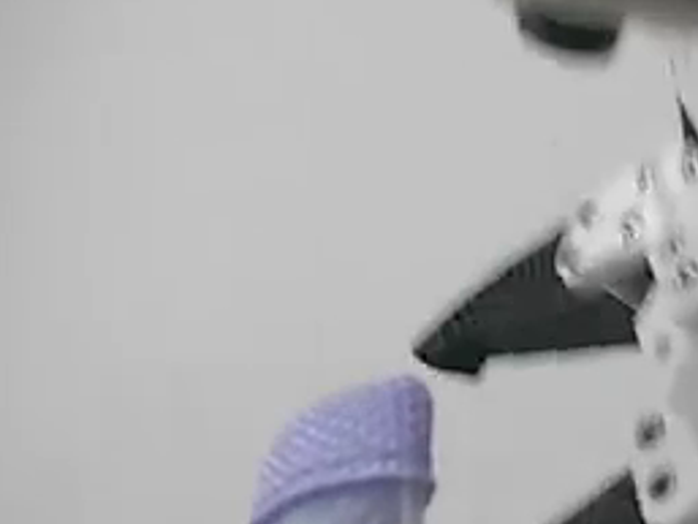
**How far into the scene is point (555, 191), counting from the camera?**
Approx. 97.6 cm.

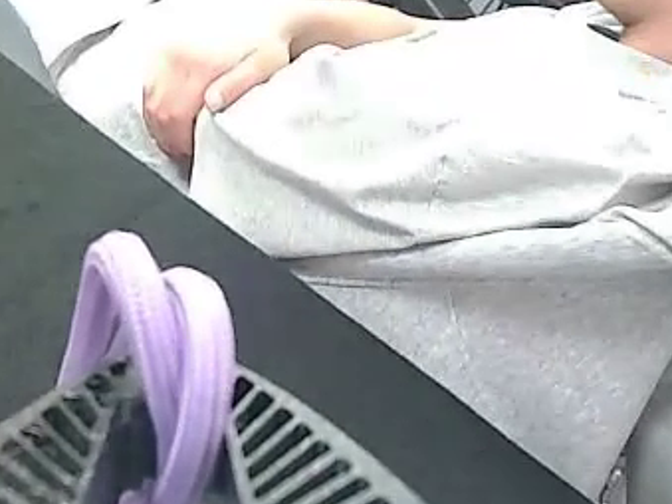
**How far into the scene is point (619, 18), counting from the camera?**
Approx. 64.6 cm.

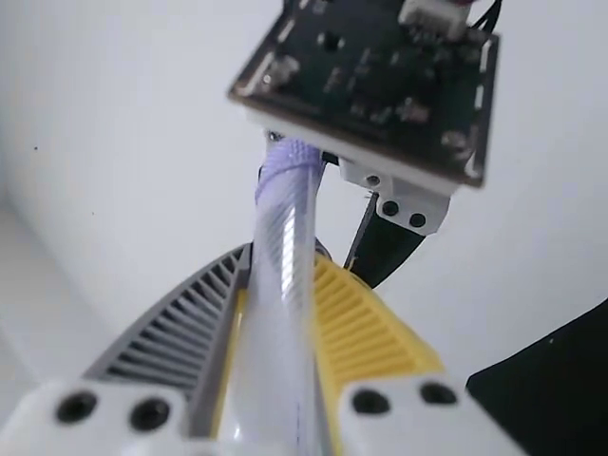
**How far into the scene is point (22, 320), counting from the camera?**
Approx. 117.4 cm.

